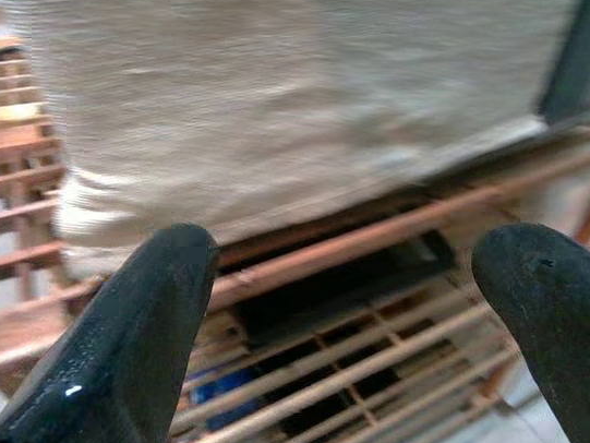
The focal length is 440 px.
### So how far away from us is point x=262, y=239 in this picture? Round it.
About 27 centimetres.

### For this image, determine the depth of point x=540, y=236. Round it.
About 8 centimetres.

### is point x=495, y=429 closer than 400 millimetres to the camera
No.

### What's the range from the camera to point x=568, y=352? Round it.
About 7 centimetres.

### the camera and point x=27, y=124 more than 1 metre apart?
No.

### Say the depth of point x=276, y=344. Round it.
About 43 centimetres.

